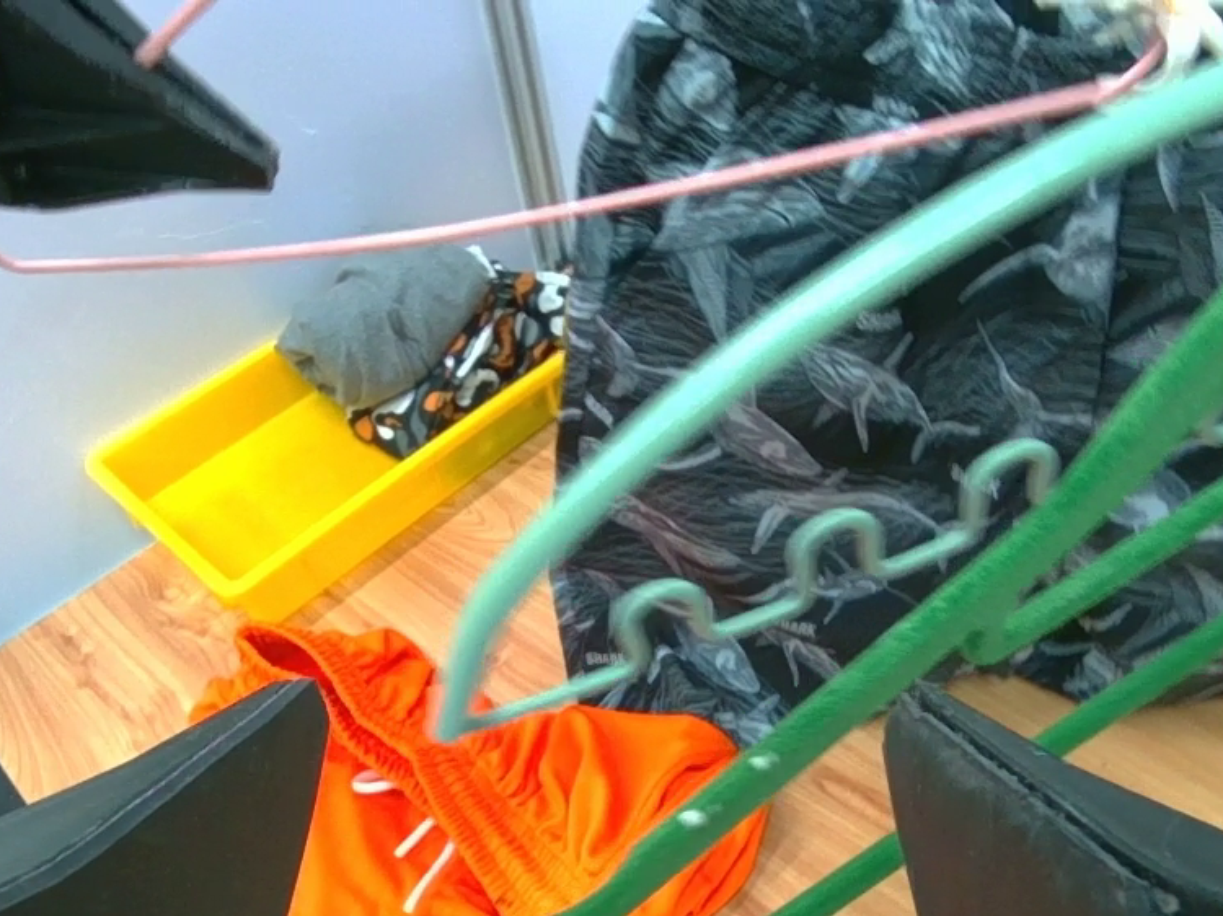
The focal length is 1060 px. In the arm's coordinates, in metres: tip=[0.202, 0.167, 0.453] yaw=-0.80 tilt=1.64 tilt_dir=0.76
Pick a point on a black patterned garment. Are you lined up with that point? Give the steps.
Black patterned garment: pixel (1002, 356)
Going straight down, the gripper lands: below the picture
Offset right in the picture ≈ 0.158 m
Offset up in the picture ≈ 0.304 m
Picture right, in the arm's axes = (cos(yaw), sin(yaw)) = (cos(-0.80), sin(-0.80)) = (0.697, -0.717)
Picture up, in the arm's axes = (-sin(yaw), cos(yaw)) = (0.717, 0.697)
Move = offset right * picture right + offset up * picture up = 0.158 * (0.697, -0.717) + 0.304 * (0.717, 0.697) = (0.328, 0.099) m
Goal = tip + move = (0.202, 0.167) + (0.328, 0.099) = (0.530, 0.266) m
Length of the move = sqrt(0.328^2 + 0.099^2) = 0.343 m
Lined up (within 0.02 m)? 0.343 >= 0.02, so no
